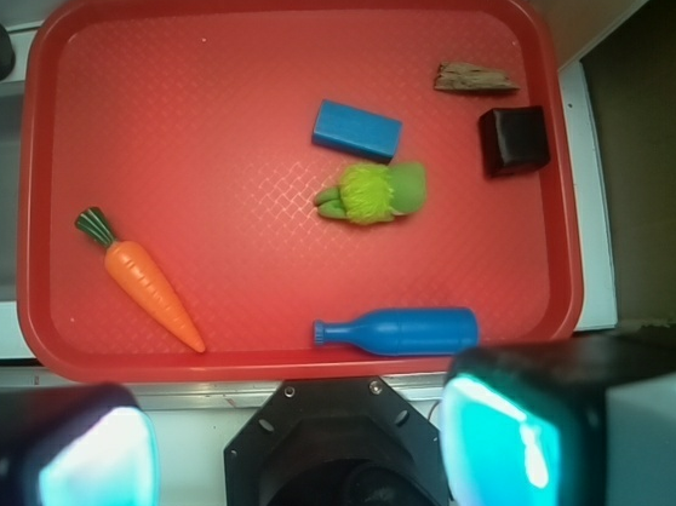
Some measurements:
- I want to know how far the carrot near [147, 283] is from the camera.
- Around 284 millimetres
- I want to know how far point [401, 18] is from the camera.
- Around 350 millimetres
- I want to know how far point [67, 184] is from the camera.
- Around 298 millimetres
- I want to know how far point [389, 55] is from the camera.
- Around 344 millimetres
- I want to know how far point [202, 477] is from the camera.
- Around 285 millimetres
